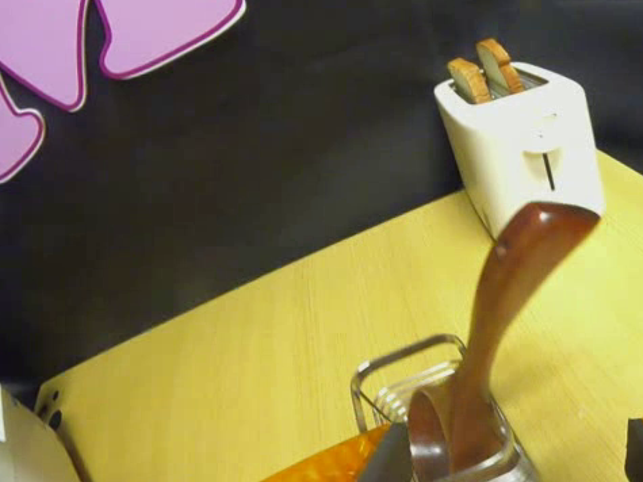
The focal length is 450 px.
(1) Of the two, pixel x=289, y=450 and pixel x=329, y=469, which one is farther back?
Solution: Pixel x=289, y=450 is further.
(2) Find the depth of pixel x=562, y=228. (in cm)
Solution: Pixel x=562, y=228 sits about 12.7 centimeters away.
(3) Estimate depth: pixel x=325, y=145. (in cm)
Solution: About 50.6 centimeters from the camera.
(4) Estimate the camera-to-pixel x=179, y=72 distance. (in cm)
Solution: The camera is 40.1 centimeters from pixel x=179, y=72.
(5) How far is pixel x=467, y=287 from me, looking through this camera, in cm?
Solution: 41.1 centimeters.
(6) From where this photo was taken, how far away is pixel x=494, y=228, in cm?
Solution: Pixel x=494, y=228 sits about 41.6 centimeters away.
